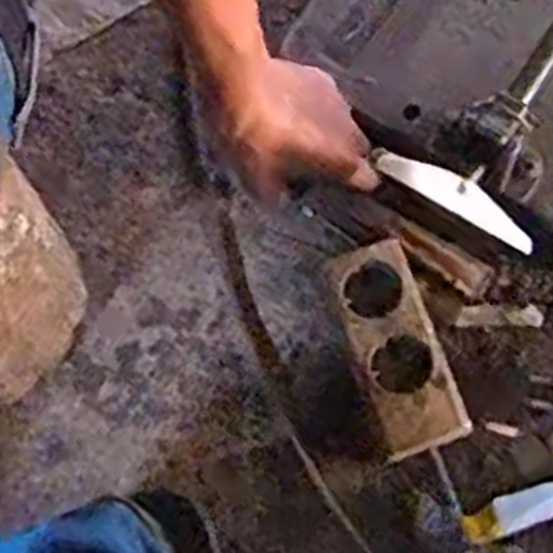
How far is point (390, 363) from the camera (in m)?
0.61
